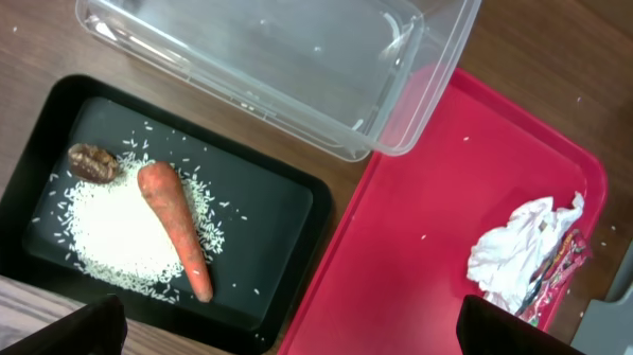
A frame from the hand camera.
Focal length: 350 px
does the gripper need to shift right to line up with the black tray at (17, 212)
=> no
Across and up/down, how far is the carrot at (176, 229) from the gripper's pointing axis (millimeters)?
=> left: 109mm; down: 100mm
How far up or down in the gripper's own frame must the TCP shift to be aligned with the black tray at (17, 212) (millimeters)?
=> down: 77mm
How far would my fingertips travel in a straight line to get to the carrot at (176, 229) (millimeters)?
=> 248mm
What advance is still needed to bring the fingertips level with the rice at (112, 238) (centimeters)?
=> 20.9cm
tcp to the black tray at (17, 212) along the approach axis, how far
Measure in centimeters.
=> 19.1cm
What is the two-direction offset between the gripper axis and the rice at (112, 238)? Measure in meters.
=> left: 0.177m; down: 0.117m
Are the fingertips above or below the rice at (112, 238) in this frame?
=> below
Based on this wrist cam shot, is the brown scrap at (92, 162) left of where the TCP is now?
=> yes
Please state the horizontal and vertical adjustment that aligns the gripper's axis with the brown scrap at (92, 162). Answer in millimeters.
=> left: 179mm; down: 38mm
